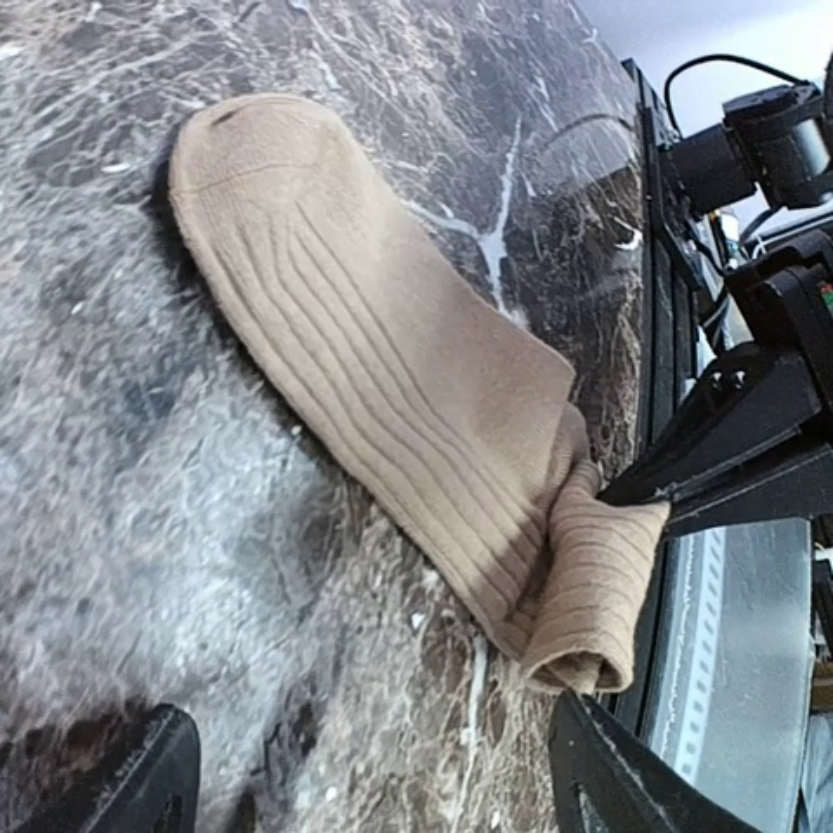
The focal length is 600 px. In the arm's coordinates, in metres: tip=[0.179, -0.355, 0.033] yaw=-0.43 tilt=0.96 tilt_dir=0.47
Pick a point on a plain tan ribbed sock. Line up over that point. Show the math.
Plain tan ribbed sock: pixel (434, 400)
Going straight down, the gripper lands at: (288, 711)
Offset right in the picture ≈ 0.041 m
Offset up in the picture ≈ 0.073 m
Picture right, in the arm's axes = (cos(yaw), sin(yaw)) = (cos(-0.43), sin(-0.43)) = (0.909, -0.417)
Picture up, in the arm's axes = (-sin(yaw), cos(yaw)) = (0.417, 0.909)
Move = offset right * picture right + offset up * picture up = 0.041 * (0.909, -0.417) + 0.073 * (0.417, 0.909) = (0.068, 0.049) m
New position = tip + move = (0.179, -0.355) + (0.068, 0.049) = (0.247, -0.306) m
Distance to move = sqrt(0.068^2 + 0.049^2) = 0.084 m
Lined up to begin with (within 0.02 m)? 0.084 >= 0.02, so no
